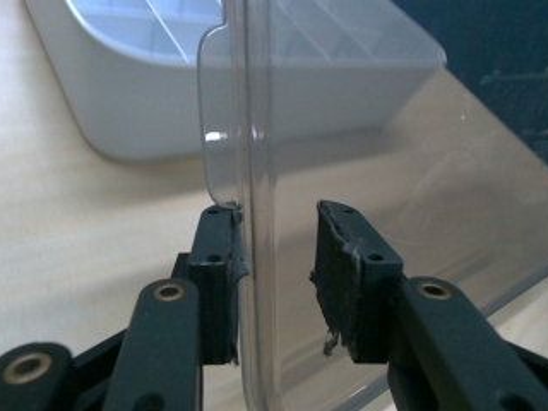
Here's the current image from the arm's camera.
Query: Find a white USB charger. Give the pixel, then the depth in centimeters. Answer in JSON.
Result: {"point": null, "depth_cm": null}
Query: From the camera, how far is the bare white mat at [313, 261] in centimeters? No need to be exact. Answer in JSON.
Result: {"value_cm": null}
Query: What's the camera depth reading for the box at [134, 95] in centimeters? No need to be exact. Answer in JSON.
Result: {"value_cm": 18}
